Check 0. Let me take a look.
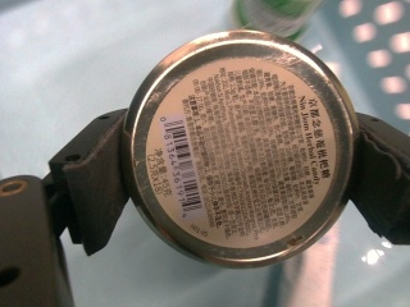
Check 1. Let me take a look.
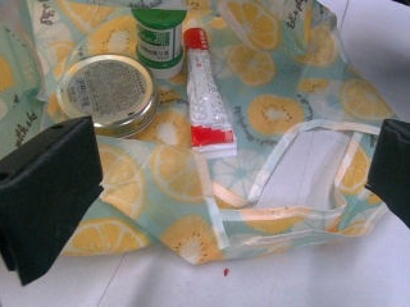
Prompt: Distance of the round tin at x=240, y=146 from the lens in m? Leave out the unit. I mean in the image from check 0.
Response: 0.073

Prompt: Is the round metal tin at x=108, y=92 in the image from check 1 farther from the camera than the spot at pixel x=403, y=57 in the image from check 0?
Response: yes

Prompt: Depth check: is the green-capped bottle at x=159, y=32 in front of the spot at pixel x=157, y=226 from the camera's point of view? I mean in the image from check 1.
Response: no

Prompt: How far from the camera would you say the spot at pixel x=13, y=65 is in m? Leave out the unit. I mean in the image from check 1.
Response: 0.164

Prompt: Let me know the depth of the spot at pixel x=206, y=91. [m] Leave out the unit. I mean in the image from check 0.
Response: 0.071

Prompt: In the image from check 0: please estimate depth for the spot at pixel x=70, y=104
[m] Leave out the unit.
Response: 0.145

